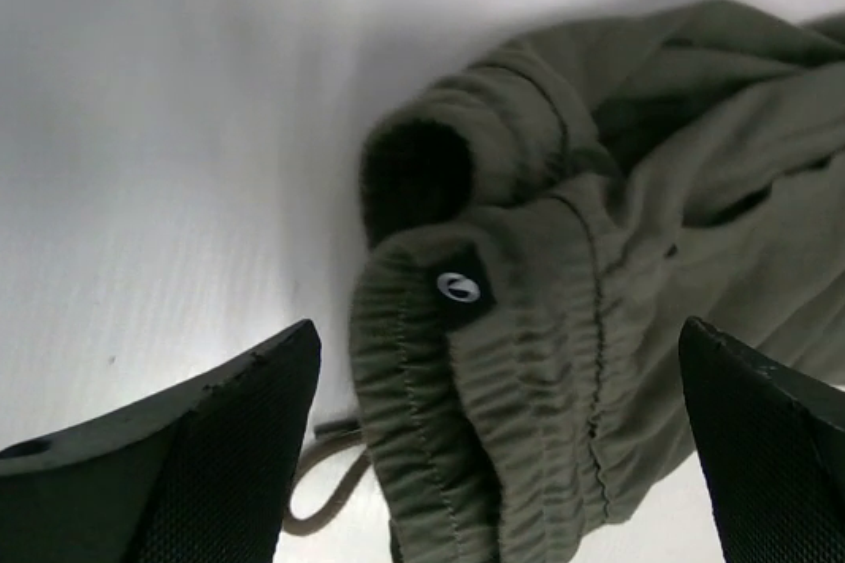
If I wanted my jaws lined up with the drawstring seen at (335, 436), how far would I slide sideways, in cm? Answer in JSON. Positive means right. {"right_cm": -5.9}
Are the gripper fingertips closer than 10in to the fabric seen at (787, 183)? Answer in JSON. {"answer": true}
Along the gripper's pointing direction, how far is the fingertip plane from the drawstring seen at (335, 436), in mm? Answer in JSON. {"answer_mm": 10}
